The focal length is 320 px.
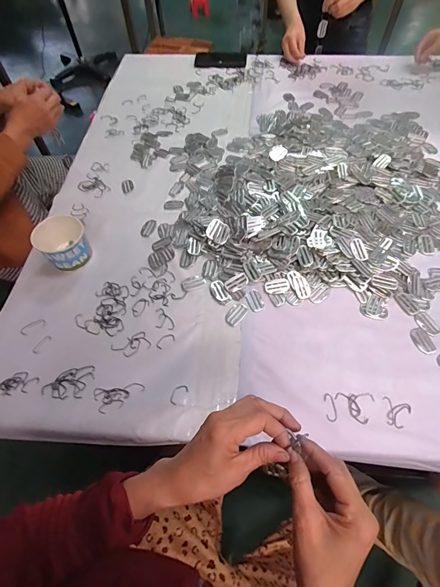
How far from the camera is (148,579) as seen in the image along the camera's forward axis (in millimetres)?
378

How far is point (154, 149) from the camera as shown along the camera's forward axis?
84.7cm

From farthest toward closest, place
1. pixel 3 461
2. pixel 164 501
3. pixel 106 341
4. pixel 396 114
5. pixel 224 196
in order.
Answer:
pixel 3 461 > pixel 396 114 > pixel 224 196 > pixel 106 341 > pixel 164 501

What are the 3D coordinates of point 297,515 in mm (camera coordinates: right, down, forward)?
(65, 185, 264)

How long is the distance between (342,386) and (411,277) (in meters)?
0.263

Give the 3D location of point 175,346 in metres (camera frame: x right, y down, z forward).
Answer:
(-0.077, 0.091, 0.548)

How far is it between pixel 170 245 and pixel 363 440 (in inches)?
19.10

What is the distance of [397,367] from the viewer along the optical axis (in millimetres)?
516

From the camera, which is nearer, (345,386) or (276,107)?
(345,386)

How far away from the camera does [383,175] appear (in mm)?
733

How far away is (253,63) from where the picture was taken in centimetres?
107.8

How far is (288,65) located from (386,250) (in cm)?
82.7

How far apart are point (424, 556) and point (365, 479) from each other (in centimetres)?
20.3

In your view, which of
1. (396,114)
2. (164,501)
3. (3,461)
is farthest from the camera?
(3,461)

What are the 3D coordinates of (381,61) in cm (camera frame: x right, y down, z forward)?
(54.7, -78.2, 106.7)

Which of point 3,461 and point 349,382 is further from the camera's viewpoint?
point 3,461

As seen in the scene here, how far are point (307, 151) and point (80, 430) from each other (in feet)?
2.514

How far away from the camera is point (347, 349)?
1.748 ft

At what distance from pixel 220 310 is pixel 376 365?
0.277m

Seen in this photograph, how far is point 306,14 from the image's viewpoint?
1.151m

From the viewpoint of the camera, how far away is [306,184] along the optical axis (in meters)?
0.721

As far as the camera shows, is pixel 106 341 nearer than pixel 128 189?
Yes

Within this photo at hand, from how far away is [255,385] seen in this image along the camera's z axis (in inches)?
19.83
